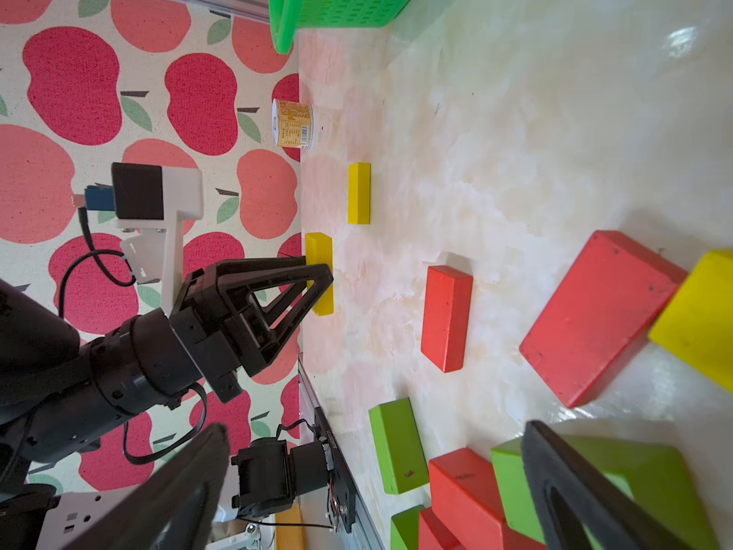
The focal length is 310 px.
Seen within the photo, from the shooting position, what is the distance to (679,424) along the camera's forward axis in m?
0.103

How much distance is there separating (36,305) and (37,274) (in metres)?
0.594

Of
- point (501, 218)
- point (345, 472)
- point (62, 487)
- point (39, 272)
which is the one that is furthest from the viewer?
point (62, 487)

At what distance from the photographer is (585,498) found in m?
0.072

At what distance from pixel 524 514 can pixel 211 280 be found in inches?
8.29

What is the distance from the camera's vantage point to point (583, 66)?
122 mm

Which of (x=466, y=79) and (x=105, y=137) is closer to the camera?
(x=466, y=79)

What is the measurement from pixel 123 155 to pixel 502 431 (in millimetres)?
781

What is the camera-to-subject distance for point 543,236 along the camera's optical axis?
0.144 m

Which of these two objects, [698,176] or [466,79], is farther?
[466,79]

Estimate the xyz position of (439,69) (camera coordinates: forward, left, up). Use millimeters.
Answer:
(208, -50, 132)

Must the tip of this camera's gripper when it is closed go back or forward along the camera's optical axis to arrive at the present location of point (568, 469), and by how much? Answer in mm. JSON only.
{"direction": "back", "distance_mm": 19}

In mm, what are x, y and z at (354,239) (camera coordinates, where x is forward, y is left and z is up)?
(371, 13, 41)

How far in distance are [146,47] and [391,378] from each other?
29.98 inches

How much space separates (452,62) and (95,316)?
0.777 meters

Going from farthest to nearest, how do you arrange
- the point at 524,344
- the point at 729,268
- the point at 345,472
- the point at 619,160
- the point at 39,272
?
the point at 39,272
the point at 345,472
the point at 524,344
the point at 619,160
the point at 729,268

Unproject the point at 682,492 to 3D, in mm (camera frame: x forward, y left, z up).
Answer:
(98, -101, -65)

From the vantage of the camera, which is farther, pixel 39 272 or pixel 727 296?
pixel 39 272

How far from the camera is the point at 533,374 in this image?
15.4 centimetres

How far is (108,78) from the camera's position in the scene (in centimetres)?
59.3

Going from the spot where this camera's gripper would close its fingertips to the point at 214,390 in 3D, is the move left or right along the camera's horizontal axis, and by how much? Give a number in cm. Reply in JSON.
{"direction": "left", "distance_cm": 10.0}

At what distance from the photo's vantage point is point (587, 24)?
4.72 inches

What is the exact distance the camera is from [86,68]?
1.898 ft

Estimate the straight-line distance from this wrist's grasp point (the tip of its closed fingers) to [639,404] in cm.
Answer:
10.1

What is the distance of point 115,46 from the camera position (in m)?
0.590

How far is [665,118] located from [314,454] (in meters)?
0.534

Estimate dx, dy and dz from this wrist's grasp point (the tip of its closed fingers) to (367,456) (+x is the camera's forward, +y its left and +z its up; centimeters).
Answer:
(27.4, 0.0, -15.3)
